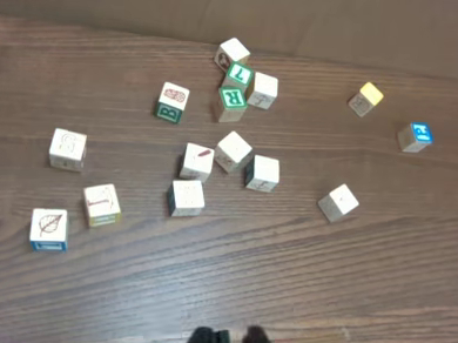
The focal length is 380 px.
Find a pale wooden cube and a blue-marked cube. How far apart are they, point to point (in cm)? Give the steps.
Pale wooden cube: pixel (339, 201), depth ≈ 45.2 cm
Blue-marked cube: pixel (415, 135), depth ≈ 53.6 cm
Gap across the image ≈ 16.4 cm
Depth gap = 53.6 − 45.2 = 8.4 cm
Total distance = √(gap across the image² + depth gap²) = √(16.4² + 8.4²) = 18.4 cm
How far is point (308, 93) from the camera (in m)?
0.54
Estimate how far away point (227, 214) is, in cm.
43.5
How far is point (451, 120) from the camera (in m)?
0.62
